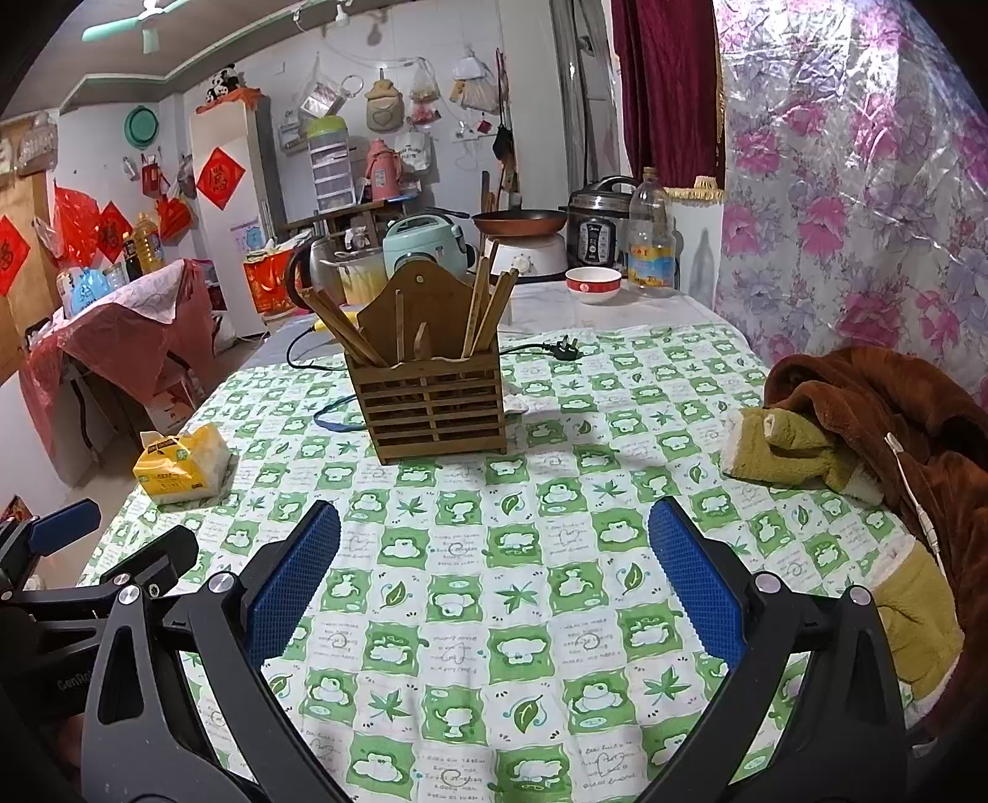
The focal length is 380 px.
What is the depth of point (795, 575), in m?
0.213
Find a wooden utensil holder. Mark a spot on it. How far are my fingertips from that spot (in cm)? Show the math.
Where the fingertips would meet: at (498, 500), depth ≈ 12.9 cm
Wooden utensil holder: at (423, 408), depth ≈ 37.5 cm
Forward = object depth − fingertip depth = 37.5 − 12.9 = 24.6 cm
Right of the fingertips ≈ -7.2 cm
Down from the fingertips ≈ -2.3 cm
Straight-line distance = √(forward² + right² + down²) = √(24.6² + (-7.2)² + (-2.3)²) = 25.7 cm
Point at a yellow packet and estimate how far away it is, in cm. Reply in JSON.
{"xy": [176, 467], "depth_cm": 32.9}
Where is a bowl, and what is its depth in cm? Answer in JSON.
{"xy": [594, 285], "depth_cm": 72.0}
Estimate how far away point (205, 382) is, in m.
1.697
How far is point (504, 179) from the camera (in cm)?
208.9
